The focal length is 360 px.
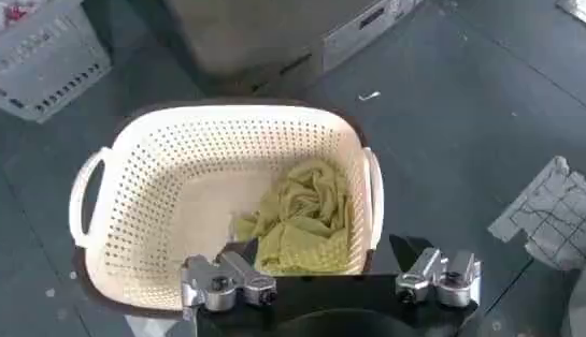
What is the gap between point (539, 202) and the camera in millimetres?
652

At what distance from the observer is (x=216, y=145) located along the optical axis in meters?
0.604

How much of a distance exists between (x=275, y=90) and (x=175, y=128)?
230mm

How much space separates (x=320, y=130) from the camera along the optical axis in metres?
0.530

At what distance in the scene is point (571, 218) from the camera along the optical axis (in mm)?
636

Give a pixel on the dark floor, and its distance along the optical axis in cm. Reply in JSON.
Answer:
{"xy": [484, 101], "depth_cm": 73.5}

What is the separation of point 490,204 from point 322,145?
36.0 centimetres

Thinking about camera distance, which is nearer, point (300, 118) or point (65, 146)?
point (300, 118)

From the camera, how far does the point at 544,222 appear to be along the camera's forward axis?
639 millimetres

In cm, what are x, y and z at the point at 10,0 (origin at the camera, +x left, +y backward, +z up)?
(61.4, -78.8, 36.6)

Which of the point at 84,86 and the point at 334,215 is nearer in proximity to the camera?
the point at 334,215

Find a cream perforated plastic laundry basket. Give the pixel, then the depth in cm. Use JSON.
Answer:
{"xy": [140, 176], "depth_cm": 55.8}

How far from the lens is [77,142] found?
73.1cm

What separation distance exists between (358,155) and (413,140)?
281mm

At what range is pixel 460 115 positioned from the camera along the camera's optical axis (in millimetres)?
729

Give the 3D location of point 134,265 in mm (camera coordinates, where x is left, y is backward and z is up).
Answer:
(233, -537, -144)

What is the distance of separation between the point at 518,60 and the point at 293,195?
606mm

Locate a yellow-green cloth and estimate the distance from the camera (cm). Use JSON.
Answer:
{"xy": [301, 219], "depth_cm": 55.6}

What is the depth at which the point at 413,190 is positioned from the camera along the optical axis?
68.3 cm
